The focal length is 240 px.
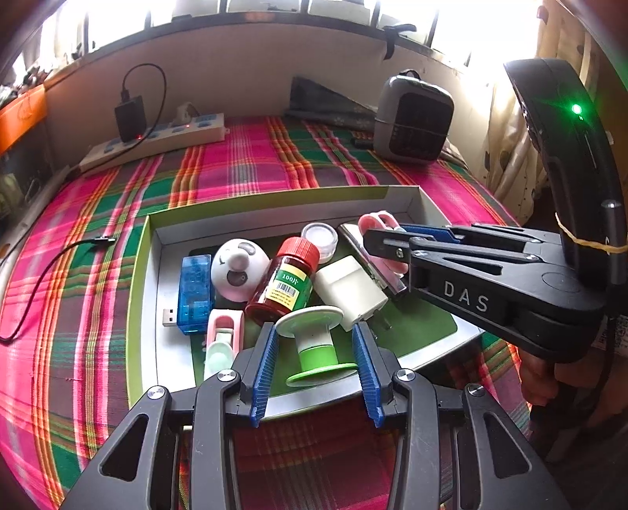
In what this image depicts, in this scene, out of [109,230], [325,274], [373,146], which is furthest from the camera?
[373,146]

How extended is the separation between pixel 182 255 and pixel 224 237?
38 mm

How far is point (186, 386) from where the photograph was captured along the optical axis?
0.377ft

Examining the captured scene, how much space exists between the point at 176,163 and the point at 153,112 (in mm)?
190

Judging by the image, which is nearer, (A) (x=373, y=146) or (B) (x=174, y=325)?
(B) (x=174, y=325)

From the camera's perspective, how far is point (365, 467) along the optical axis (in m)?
0.10

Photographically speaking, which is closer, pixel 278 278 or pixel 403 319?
pixel 278 278

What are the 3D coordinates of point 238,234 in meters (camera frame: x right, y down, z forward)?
(-0.061, -0.027, 0.189)

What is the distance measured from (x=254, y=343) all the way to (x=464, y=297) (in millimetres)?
117

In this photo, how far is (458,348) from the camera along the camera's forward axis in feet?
0.50

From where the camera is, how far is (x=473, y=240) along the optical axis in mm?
131

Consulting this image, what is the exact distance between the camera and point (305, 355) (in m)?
0.10

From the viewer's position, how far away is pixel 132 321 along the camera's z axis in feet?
0.34

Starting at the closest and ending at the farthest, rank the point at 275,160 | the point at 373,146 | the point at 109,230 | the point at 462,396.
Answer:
the point at 462,396 < the point at 109,230 < the point at 275,160 < the point at 373,146

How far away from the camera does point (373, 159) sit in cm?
32.3

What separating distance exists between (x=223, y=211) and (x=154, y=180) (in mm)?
153

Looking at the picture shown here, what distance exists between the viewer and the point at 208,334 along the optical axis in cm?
11.7

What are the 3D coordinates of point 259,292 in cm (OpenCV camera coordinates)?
(-2.9, 1.4, 12.9)

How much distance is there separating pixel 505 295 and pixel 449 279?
0.02 metres

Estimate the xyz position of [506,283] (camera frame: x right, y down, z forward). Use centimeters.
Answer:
(6.0, 0.5, 5.7)

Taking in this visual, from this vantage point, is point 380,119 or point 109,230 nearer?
point 109,230

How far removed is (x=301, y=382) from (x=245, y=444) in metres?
0.06

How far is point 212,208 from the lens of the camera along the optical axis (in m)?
0.17
